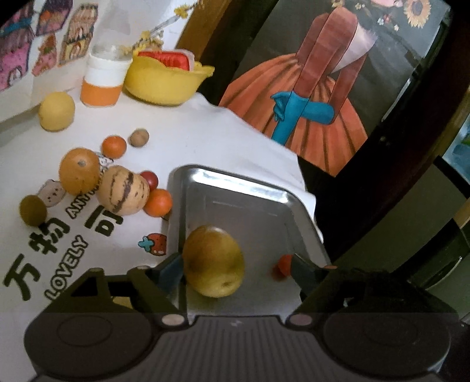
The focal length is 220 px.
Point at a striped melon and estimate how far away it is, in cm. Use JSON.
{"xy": [123, 192], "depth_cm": 17.1}
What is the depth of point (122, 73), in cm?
29.0
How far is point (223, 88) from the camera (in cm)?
74.2
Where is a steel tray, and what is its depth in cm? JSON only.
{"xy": [232, 188], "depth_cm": 31.5}
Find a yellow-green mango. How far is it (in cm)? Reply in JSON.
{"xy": [213, 261], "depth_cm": 15.6}
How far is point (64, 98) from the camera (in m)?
0.20
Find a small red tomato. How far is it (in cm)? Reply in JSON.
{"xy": [283, 266], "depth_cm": 23.4}
